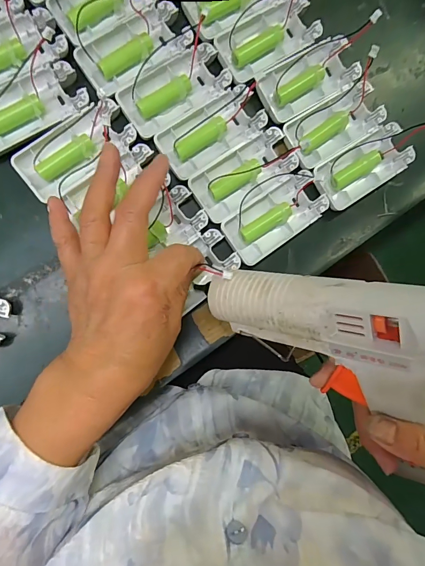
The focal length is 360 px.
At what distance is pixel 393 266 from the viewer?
1.19 m

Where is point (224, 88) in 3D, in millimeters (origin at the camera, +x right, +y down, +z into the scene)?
(10, -166, 303)

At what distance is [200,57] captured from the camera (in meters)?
0.30

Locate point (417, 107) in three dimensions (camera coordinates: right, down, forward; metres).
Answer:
(0.196, -0.168, 0.340)

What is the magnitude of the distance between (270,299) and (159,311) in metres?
0.07

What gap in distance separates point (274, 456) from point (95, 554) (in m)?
0.12

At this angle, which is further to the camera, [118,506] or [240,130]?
[240,130]

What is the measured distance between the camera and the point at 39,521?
22.8 cm

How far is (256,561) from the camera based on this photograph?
206mm

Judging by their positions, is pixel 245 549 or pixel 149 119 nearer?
pixel 245 549

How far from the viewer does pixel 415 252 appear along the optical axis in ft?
3.77

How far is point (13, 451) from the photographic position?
22.2 cm

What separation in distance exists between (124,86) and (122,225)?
0.15 meters

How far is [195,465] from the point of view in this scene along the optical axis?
22.7 cm

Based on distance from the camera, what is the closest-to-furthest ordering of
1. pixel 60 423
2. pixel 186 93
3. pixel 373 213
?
1. pixel 60 423
2. pixel 186 93
3. pixel 373 213

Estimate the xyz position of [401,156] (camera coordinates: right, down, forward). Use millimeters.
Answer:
(173, -116, 325)

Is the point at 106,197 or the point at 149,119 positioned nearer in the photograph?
the point at 106,197

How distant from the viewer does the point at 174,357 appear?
0.30 meters

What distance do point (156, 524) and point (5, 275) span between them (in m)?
0.22

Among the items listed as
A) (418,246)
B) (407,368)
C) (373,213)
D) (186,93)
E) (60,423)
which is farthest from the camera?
(418,246)

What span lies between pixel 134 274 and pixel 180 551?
0.16 m

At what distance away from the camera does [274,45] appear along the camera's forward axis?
0.31 metres

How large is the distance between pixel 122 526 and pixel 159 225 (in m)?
0.21
